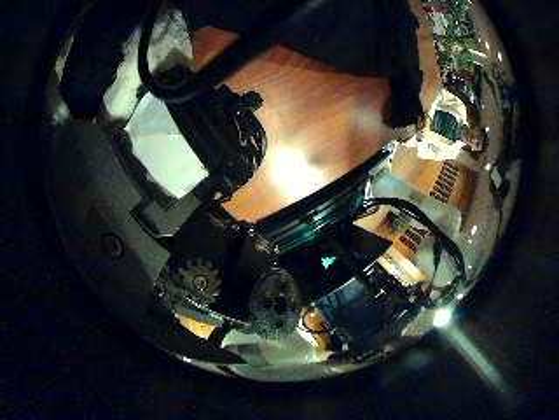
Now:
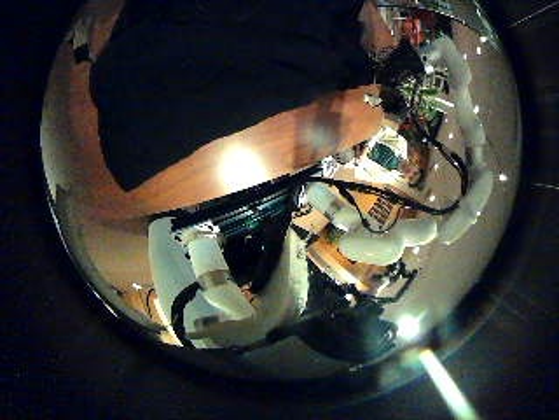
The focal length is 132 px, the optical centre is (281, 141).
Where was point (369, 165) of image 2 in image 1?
[433, 139]
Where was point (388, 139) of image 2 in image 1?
[446, 103]
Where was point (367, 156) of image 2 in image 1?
[430, 128]
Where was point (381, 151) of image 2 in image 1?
[443, 119]
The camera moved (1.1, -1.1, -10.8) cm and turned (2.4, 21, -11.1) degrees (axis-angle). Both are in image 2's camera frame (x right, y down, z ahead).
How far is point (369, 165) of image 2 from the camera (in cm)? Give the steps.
Match in image 1: (433, 139)
Lens distortion: too large to triangulate
Estimated depth ≈ 107.8 cm
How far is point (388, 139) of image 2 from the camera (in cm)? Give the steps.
Match in image 1: (446, 103)
Lens distortion: too large to triangulate
Estimated depth ≈ 102.8 cm
